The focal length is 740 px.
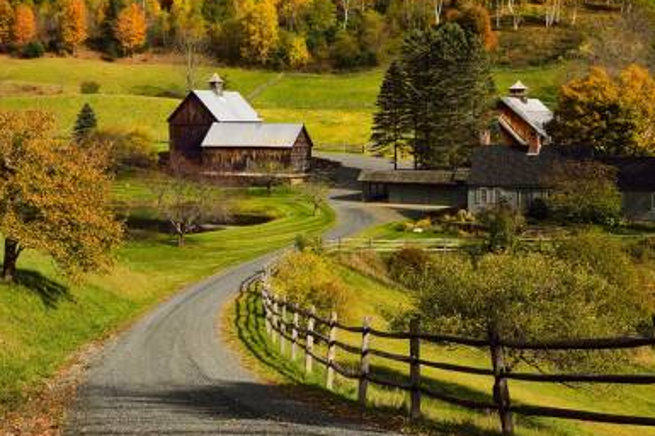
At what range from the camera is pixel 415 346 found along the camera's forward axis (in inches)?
620

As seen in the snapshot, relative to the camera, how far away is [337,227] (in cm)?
6441

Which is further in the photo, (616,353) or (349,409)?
(616,353)

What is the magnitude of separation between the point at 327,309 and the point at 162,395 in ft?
62.2

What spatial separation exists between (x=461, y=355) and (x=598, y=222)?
32.2 meters

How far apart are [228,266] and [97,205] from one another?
21289mm

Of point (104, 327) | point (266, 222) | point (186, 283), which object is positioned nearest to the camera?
point (104, 327)

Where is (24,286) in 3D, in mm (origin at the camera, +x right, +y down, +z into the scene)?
(-12568, 2825, 31526)

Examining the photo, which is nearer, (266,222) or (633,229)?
(633,229)

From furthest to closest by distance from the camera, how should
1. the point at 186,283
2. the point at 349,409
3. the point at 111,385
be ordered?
the point at 186,283, the point at 111,385, the point at 349,409

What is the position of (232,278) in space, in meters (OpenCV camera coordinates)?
(-5.92, 3.72, 46.96)

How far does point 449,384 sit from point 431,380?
0.91m

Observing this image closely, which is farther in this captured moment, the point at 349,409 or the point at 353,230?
the point at 353,230

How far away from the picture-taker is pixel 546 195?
2594 inches

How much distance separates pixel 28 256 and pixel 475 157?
43811 mm

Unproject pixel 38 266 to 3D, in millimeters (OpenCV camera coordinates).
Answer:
(-14059, 2319, 36838)

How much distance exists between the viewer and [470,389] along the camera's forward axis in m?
28.1

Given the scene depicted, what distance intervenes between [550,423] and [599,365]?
10.8 feet

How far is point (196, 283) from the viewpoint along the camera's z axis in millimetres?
46561

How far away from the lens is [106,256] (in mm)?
31240

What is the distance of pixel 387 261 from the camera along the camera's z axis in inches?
2112

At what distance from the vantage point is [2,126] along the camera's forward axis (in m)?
30.8

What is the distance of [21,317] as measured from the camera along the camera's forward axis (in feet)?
92.9
